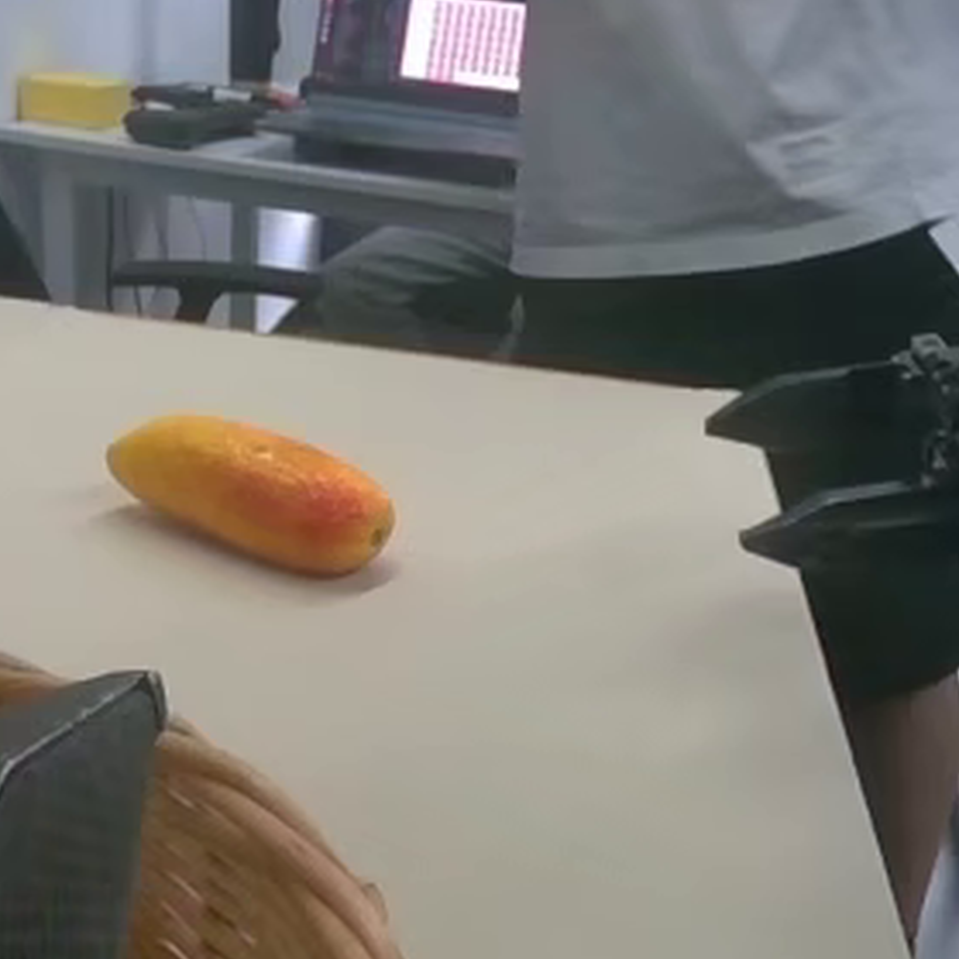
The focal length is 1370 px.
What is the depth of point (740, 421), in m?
0.494
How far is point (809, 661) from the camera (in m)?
0.462
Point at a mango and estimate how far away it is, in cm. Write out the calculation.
Pixel: (259, 489)
Edges: (229, 543), (272, 435)
Apparent span = √((272 - 229)² + (543 - 435)²) = 116 px
Physical span ≈ 4.3 cm
Distance from the camera = focal length · physical span / apparent span = 1370 · 4.3 / 116 = 50.8 cm
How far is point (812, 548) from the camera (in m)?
0.455
